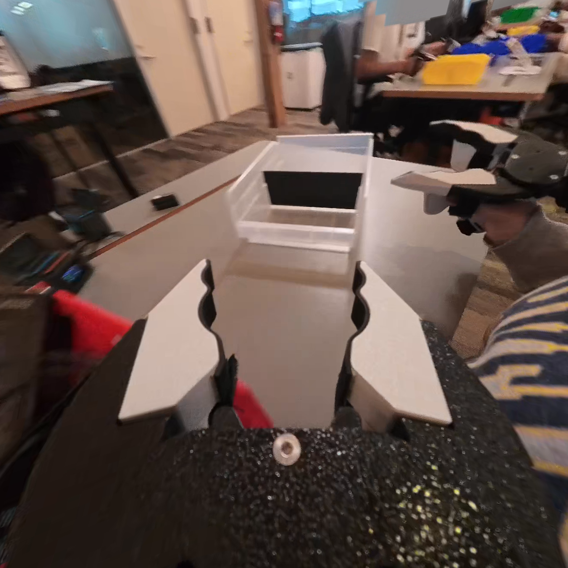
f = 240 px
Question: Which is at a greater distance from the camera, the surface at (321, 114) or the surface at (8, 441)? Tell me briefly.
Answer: The surface at (321, 114) is the farther one.

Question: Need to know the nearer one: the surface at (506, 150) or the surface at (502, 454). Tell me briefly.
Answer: The surface at (502, 454) is closer.

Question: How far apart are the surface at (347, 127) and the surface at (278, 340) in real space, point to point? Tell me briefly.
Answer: approx 82.1 in

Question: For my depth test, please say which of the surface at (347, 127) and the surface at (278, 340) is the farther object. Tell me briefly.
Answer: The surface at (347, 127) is the more distant one.

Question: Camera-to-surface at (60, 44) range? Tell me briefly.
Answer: Roughly 98.8 in.

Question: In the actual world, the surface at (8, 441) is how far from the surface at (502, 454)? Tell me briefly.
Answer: Straight line: 13.2 in.

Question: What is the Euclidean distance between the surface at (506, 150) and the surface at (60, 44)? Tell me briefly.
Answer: Best guess: 164.5 in.

